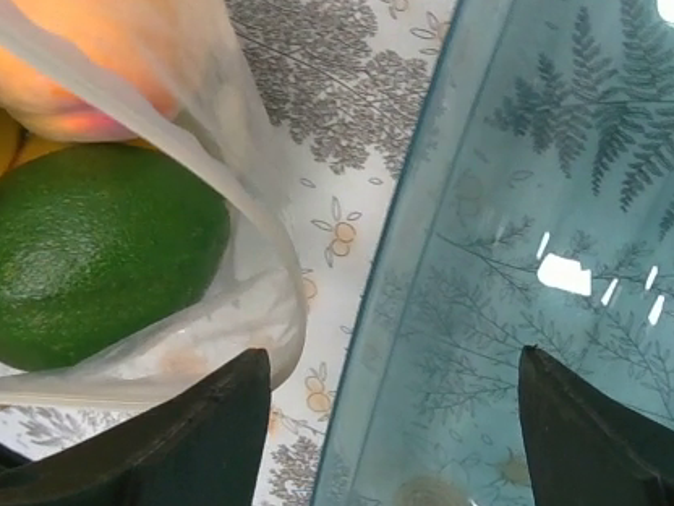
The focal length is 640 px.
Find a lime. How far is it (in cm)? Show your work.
Location: (83, 252)
Endpoints: (39, 157), (121, 337)
Size in pixels = √((121 - 39)² + (337 - 157)²) = 198 px
Real size ≈ 5.9 cm
Distance from the camera = focal length × real size / size in pixels = 640 × 5.9 / 198 = 19.1 cm
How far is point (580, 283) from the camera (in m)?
0.261
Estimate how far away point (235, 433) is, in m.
0.119
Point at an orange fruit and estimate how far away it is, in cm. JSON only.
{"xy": [59, 0], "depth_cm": 15.7}
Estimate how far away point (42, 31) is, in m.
0.153
